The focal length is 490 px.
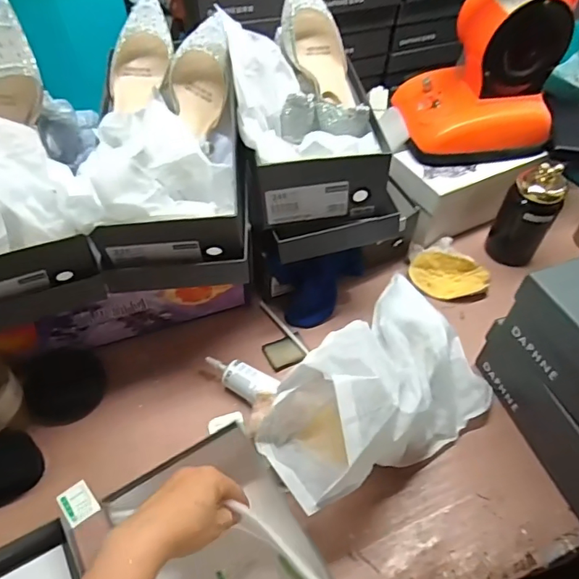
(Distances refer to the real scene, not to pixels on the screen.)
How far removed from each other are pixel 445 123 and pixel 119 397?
2.038ft

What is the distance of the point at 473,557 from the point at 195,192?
0.505 m

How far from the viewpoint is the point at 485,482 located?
0.563 metres

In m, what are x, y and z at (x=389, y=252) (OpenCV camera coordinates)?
(0.156, -0.056, 0.776)

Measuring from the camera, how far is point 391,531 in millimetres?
533

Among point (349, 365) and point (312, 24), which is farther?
point (312, 24)

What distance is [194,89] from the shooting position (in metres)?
0.643

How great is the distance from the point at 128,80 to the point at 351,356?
0.451 meters

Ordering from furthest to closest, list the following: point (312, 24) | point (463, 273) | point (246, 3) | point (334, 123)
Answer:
point (246, 3)
point (463, 273)
point (312, 24)
point (334, 123)

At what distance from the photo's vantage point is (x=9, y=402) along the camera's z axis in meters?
0.567

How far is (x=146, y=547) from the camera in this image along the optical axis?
34.1 centimetres

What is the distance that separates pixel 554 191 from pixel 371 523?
20.72 inches

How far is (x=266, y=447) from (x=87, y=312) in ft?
0.953

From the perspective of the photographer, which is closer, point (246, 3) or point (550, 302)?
point (550, 302)

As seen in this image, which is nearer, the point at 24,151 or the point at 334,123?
the point at 24,151

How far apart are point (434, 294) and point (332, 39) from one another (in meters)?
0.387

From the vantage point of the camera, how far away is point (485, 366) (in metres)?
0.656

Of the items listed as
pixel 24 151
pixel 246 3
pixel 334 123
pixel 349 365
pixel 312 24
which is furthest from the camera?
pixel 246 3

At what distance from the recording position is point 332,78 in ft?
2.273

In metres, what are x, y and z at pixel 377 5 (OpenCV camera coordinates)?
(0.164, -0.527, 0.979)

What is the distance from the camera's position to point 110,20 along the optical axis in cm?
67.8

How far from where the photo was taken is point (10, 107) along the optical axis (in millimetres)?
564

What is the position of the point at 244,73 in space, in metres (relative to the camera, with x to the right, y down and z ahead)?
(-0.052, -0.244, 0.583)
